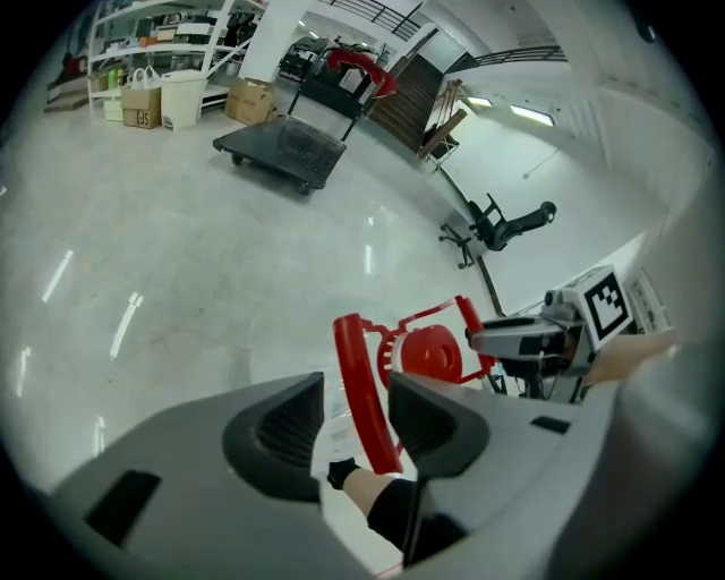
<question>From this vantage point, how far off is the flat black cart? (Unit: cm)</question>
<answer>about 72.0 centimetres</answer>
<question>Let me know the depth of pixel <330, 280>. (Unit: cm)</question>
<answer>about 75.8 centimetres</answer>
